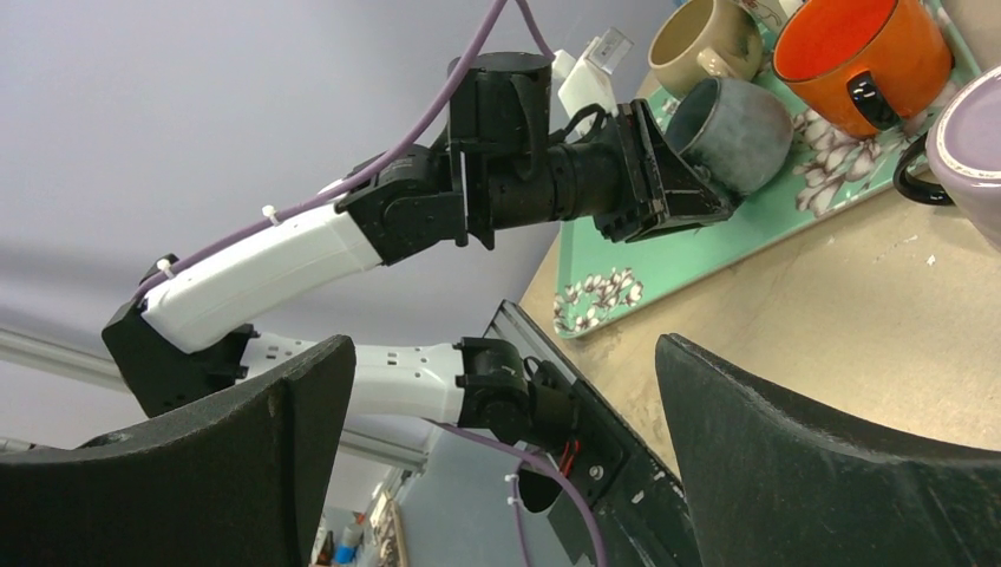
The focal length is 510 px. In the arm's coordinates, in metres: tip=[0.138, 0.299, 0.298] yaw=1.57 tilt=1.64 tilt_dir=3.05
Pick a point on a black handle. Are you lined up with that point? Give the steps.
Black handle: pixel (874, 106)
Going straight down, the gripper lands at: (960, 546)
Gap right in the image ≈ 0.112 m, ignoring height (the point only appears left of the landing spot because of the viewpoint)
Gap up in the image ≈ 0.219 m
Image right, in the arm's axes = (cos(yaw), sin(yaw)) = (cos(1.57), sin(1.57)) = (0.001, 1.000)
Image up, in the arm's axes = (-sin(yaw), cos(yaw)) = (-1.000, 0.001)
Move = gap right × image right + gap up × image up = 0.112 × (0.001, 1.000) + 0.219 × (-1.000, 0.001) = (-0.219, 0.112) m
New position = tip + move = (0.138, 0.299) + (-0.219, 0.112) = (-0.081, 0.411) m
Distance to move = √((-0.219)² + 0.112²) = 0.246 m
Lined up (within 0.02 m)? 0.246 ≥ 0.02, so no
